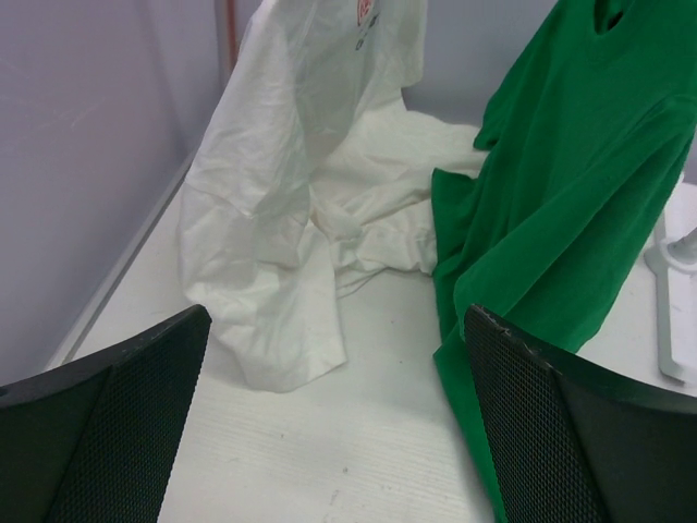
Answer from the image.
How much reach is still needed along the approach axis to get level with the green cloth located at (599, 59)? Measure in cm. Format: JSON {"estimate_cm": 24.1}
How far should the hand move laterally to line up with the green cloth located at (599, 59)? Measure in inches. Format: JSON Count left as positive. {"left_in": -7.6}
